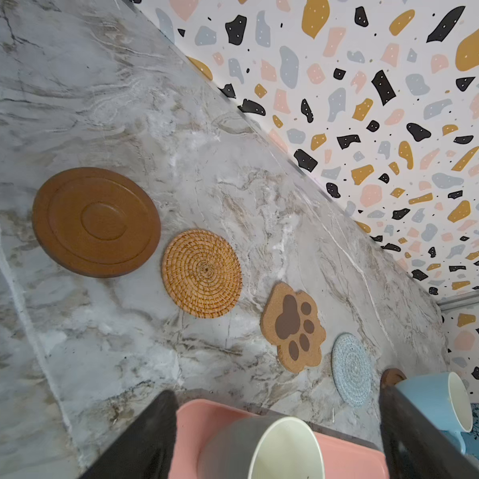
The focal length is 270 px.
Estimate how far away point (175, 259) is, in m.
0.312
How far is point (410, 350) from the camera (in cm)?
62.3
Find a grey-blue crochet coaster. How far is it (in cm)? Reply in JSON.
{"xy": [352, 371], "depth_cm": 45.0}
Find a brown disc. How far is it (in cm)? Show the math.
Position in the image: (96, 225)
Endpoints: (87, 275), (105, 169)
Span in the image = √((105 − 87)² + (275 − 169)²) = 108 px
Actual span ≈ 10.9 cm
Distance = focal length × actual span / span in the image = 270 × 10.9 / 108 = 27.2 cm
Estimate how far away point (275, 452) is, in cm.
25.6
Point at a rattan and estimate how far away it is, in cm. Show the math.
Position in the image: (200, 263)
Endpoints: (187, 230), (216, 317)
Span in the image = √((216 − 187)² + (317 − 230)²) = 92 px
Actual span ≈ 10.6 cm
Distance = focal length × actual span / span in the image = 270 × 10.6 / 92 = 31.1 cm
